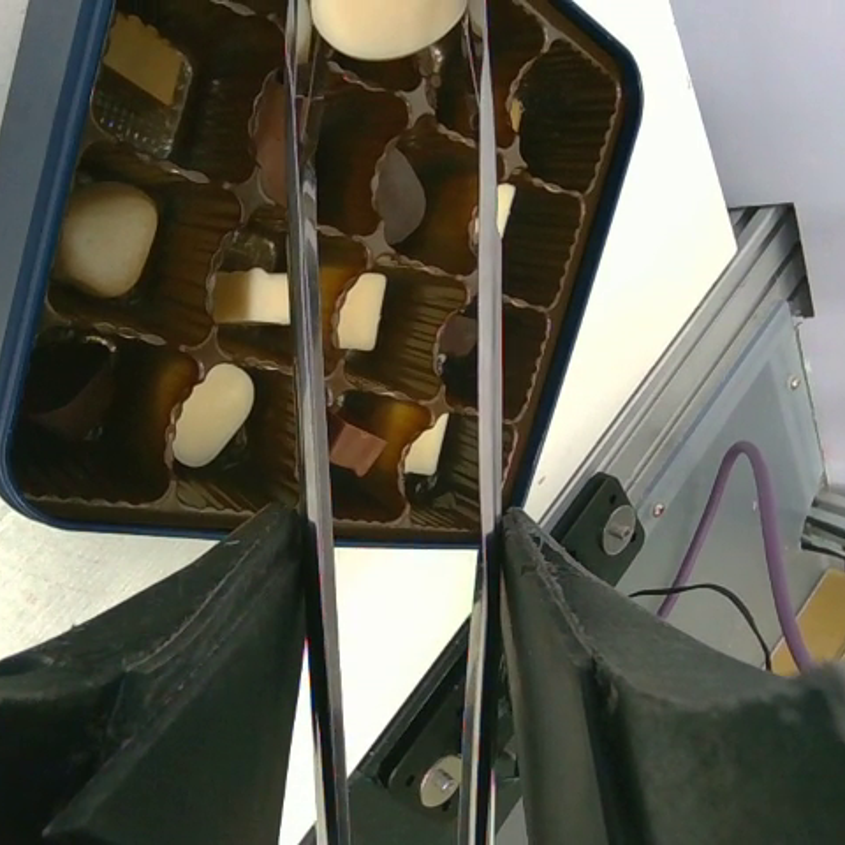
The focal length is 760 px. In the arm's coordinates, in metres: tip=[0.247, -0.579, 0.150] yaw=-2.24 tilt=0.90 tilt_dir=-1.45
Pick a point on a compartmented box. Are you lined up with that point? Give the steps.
Compartmented box: pixel (118, 377)
Where the gripper would land, going straight down: (179, 412)
Gap right in the image ≈ -0.014 m
Gap up in the image ≈ 0.011 m
Image right, in the arm's axes = (cos(yaw), sin(yaw)) = (cos(-2.24), sin(-2.24)) = (-0.620, -0.784)
Image up, in the arm's axes = (-sin(yaw), cos(yaw)) = (0.784, -0.620)
Move = gap right * image right + gap up * image up = -0.014 * (-0.620, -0.784) + 0.011 * (0.784, -0.620) = (0.017, 0.004) m
New position = tip + move = (0.247, -0.579) + (0.017, 0.004) = (0.264, -0.575) m
Length of the move = sqrt(0.017^2 + 0.004^2) = 0.017 m
Lined up (within 0.02 m)? 0.017 < 0.02, so yes
